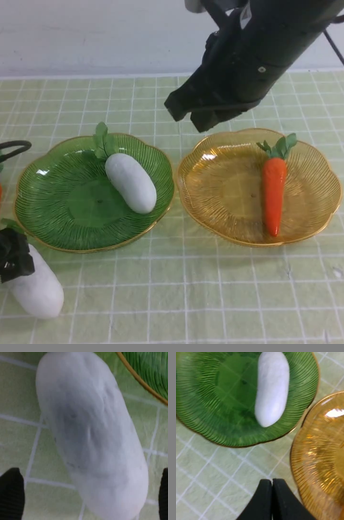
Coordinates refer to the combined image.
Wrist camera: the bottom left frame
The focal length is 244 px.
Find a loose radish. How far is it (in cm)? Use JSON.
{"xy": [87, 427], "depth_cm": 14.2}
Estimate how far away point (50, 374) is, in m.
0.149
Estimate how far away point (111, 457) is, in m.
0.145
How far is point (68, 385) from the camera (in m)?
0.143
